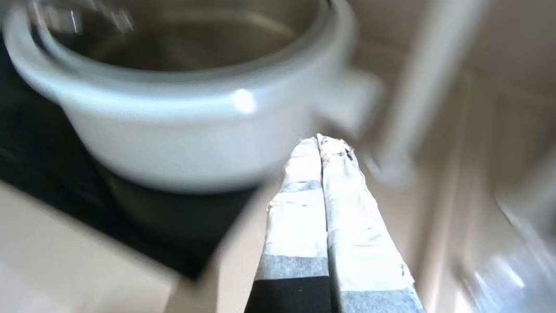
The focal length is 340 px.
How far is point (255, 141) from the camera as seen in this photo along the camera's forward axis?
30.3 centimetres

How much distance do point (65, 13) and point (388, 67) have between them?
0.41 m

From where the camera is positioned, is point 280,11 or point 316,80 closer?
point 316,80

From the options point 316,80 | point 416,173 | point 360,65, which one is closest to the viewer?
point 316,80

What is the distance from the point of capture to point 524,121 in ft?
1.38

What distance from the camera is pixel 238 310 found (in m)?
0.26

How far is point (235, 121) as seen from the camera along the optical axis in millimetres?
273

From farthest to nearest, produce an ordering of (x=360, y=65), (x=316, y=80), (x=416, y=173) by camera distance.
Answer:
(x=360, y=65) → (x=416, y=173) → (x=316, y=80)

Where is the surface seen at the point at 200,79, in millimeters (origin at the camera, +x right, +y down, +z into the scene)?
(-58, -58, 255)

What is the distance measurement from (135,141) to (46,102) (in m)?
0.22

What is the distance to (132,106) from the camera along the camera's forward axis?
24.8cm

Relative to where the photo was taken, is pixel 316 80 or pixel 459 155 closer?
pixel 316 80

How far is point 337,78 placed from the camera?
308mm

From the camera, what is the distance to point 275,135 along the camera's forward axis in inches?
12.14

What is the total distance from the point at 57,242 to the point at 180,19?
339 millimetres

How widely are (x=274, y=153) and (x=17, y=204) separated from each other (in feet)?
0.80

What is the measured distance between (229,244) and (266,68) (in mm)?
157

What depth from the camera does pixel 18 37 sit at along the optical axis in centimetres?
29.8

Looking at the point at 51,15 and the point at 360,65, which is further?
the point at 360,65

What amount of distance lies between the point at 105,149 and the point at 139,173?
0.04m

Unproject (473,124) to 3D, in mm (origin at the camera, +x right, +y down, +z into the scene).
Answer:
(249, -41, 417)

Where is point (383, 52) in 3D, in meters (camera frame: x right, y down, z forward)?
(0.158, -0.157, 0.500)

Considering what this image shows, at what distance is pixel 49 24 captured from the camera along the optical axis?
0.35 metres
